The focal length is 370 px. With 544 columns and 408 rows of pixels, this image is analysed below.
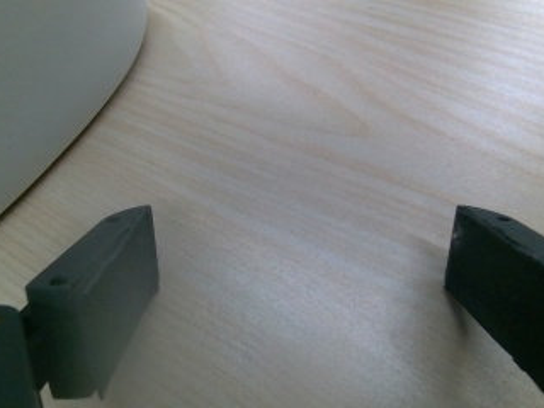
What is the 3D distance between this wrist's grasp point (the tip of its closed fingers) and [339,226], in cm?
2.0

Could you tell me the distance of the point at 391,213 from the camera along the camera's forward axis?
12.8cm

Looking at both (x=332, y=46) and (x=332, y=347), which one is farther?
(x=332, y=46)

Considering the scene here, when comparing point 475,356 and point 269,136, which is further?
point 269,136

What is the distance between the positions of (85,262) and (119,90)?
11.2cm

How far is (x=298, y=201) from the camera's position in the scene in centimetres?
13.1

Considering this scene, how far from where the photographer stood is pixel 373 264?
120 mm

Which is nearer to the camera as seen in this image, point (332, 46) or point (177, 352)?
point (177, 352)

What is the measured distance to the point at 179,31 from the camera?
0.172 meters

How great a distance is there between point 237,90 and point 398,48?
0.074 m

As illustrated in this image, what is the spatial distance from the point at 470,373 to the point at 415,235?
43mm

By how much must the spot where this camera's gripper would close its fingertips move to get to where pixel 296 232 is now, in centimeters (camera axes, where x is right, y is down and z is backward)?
(0.0, 0.3, -1.4)

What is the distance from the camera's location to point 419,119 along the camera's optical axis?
0.476 ft

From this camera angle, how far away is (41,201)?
136 mm

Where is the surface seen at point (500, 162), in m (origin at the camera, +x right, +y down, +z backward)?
(0.084, -0.015, -0.135)

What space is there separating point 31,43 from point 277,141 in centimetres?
8.8

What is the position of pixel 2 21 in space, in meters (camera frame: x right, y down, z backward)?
(-0.079, -0.054, -0.107)

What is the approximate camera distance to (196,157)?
14.1 cm

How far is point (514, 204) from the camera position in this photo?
12.8cm

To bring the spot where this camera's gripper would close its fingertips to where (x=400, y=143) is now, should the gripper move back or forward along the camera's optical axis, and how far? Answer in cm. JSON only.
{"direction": "forward", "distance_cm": 2.8}

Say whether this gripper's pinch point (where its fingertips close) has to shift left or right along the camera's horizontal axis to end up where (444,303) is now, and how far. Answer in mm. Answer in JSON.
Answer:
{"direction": "right", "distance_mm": 45}

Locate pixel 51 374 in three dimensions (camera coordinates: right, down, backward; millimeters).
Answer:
(-40, 31, -66)

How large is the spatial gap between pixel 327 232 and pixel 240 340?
0.147 ft

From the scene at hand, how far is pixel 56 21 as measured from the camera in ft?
0.402

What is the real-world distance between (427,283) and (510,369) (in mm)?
33
